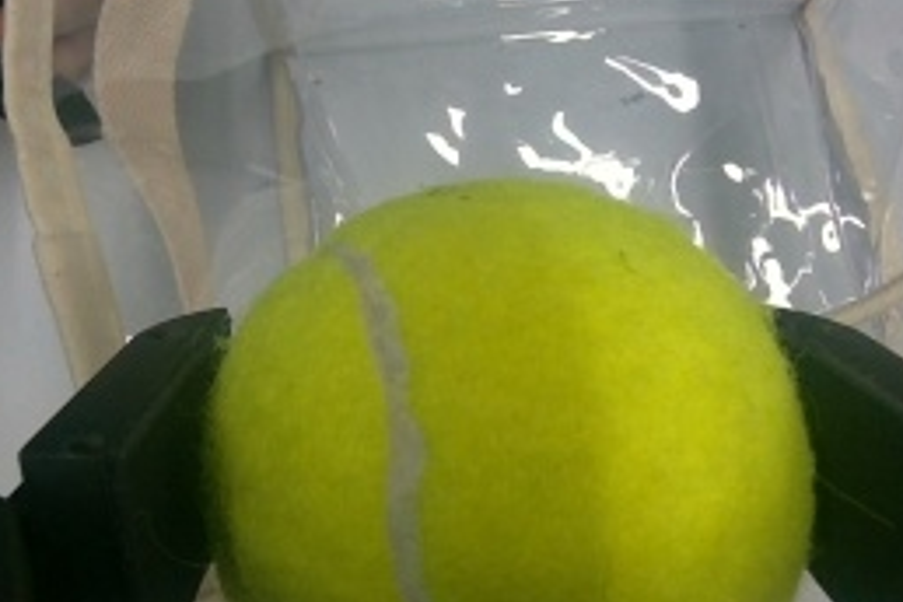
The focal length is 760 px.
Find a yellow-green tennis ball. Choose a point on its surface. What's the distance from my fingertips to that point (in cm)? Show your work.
Where the fingertips would meet: at (496, 418), depth ≈ 11.2 cm
Yellow-green tennis ball: at (512, 460), depth ≈ 6.8 cm
Forward = object depth − fingertip depth = 6.8 − 11.2 = -4.4 cm
Right of the fingertips ≈ -0.2 cm
Down from the fingertips ≈ 0.1 cm
Total distance = √(forward² + right² + down²) = √((-4.4)² + (-0.2)² + 0.1²) = 4.4 cm
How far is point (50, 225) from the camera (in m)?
0.14
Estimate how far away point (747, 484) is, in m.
0.07
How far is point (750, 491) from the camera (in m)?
0.07
